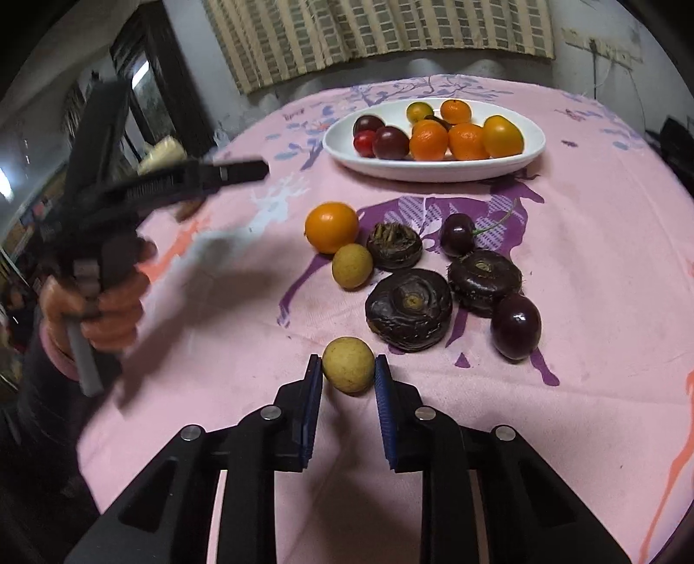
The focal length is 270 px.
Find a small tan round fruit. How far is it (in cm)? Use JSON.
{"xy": [348, 365], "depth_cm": 11.6}
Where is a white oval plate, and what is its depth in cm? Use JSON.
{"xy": [433, 172], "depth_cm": 18.2}
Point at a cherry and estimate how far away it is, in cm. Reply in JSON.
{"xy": [456, 234], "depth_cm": 14.9}
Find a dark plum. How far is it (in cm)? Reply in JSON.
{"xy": [515, 326], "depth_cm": 10.2}
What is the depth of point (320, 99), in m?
0.565
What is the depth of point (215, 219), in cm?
29.4
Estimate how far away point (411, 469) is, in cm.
6.6
